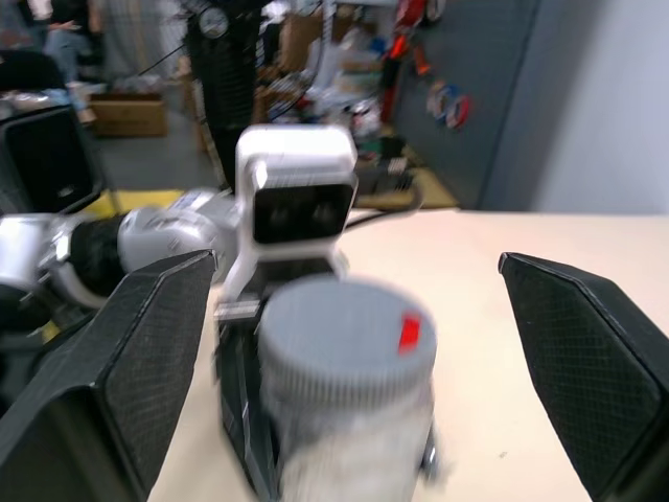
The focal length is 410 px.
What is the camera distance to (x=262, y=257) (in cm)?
19.9

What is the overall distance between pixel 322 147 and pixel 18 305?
21.8 centimetres

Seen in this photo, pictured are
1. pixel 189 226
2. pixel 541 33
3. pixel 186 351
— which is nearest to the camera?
pixel 186 351

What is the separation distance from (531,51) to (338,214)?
2.931 feet

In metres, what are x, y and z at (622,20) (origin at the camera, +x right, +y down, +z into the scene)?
(0.577, -0.449, 0.810)

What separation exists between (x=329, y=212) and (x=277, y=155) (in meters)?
0.033

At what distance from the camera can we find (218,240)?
24.8 cm

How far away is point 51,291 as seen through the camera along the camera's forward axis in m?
0.264

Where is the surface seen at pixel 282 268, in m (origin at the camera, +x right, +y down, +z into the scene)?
(-0.023, 0.010, 0.207)

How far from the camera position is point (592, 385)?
67 mm

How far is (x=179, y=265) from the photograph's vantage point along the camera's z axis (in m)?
0.082

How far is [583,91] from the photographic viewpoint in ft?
2.914

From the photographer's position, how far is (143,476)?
6.5cm

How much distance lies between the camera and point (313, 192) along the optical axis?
168 mm

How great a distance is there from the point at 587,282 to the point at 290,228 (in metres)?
0.126

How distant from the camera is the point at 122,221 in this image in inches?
10.37

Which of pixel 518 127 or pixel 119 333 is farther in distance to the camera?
pixel 518 127

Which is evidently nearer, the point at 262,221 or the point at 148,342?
the point at 148,342

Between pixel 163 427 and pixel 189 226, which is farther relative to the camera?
pixel 189 226

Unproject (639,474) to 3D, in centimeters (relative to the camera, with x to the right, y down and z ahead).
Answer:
(4.6, 3.4, 6.1)

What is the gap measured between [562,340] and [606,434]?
0.017 metres

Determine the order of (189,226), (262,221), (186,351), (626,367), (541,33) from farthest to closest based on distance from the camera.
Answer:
(541,33) > (189,226) > (262,221) > (186,351) > (626,367)

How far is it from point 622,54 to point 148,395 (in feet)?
3.447
